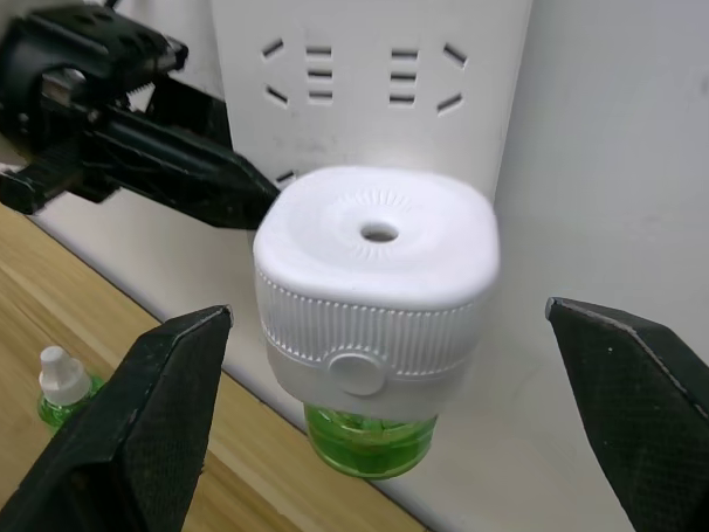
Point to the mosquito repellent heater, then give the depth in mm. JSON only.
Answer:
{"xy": [376, 284], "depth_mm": 94}

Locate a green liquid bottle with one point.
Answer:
[371, 436]

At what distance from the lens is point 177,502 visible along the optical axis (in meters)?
0.071

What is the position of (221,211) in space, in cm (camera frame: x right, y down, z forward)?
(-4.4, -1.8, 15.0)

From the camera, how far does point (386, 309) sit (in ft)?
0.306

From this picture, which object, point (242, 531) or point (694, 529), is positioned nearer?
point (694, 529)

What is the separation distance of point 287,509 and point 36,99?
324 millimetres

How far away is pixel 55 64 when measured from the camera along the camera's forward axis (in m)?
0.139

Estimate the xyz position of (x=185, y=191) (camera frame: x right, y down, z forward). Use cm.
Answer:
(-5.5, -2.4, 14.8)

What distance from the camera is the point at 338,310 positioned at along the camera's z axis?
0.313ft

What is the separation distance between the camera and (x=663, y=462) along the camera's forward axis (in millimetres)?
66

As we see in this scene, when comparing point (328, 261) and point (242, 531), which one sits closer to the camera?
point (328, 261)

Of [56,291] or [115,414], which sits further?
[56,291]

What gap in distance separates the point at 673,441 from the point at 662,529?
1.4cm

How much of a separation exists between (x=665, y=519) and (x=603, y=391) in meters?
0.022

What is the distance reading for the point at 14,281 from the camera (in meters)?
0.477

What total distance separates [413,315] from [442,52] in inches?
2.95

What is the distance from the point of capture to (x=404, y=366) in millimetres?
100

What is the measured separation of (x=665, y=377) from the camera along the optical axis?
6.6cm
